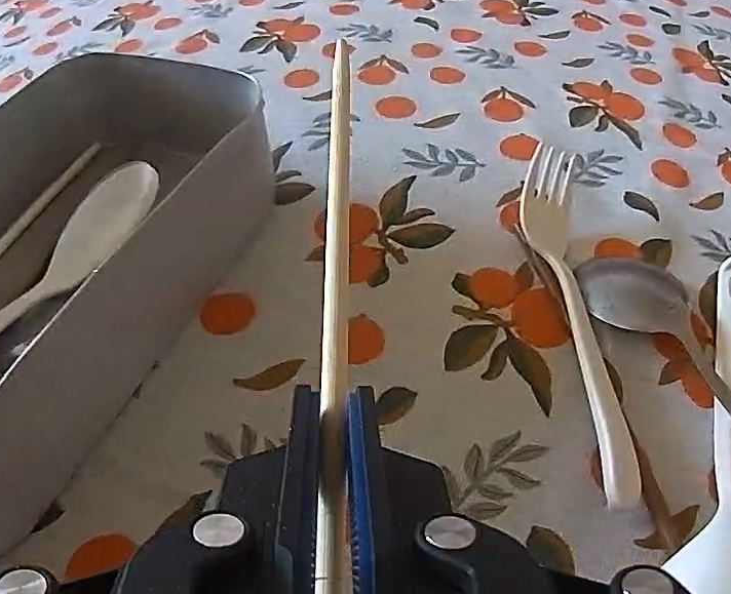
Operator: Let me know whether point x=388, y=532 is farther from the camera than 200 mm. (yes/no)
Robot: No.
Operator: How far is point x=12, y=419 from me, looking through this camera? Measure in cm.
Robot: 15.2 cm.
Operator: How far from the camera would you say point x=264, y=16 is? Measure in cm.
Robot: 40.6 cm.
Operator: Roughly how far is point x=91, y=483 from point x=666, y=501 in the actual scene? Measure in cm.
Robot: 18.4 cm.
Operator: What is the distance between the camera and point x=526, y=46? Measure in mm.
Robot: 366 mm.
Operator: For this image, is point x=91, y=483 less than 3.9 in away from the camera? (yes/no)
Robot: No.
